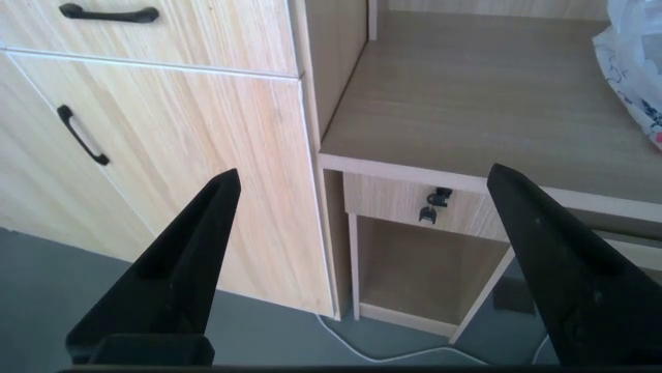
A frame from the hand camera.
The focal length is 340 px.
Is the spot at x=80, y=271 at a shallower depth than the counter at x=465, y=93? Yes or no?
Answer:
no
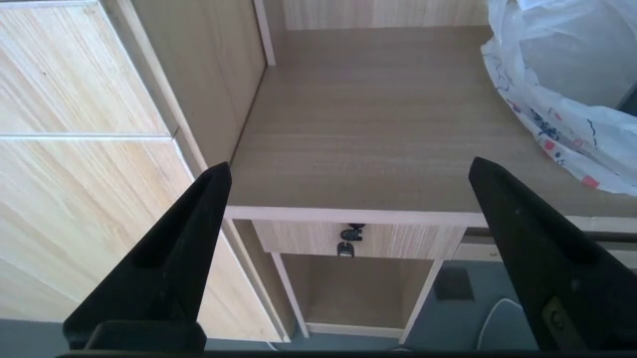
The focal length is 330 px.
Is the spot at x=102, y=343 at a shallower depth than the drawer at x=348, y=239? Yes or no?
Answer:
yes
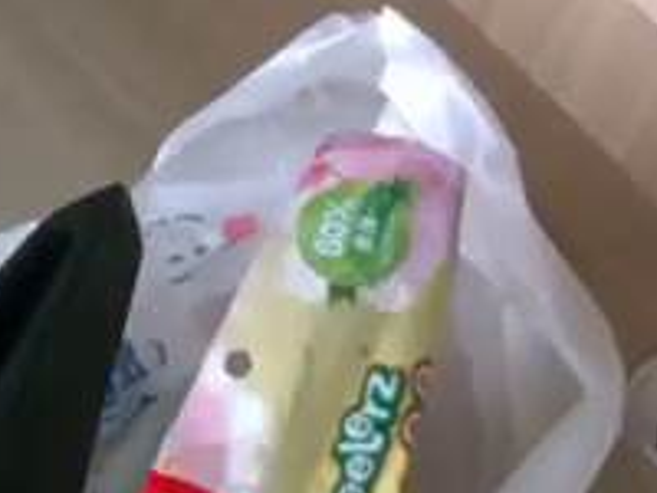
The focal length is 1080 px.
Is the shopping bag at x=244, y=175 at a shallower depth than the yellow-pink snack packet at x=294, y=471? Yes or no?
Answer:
no
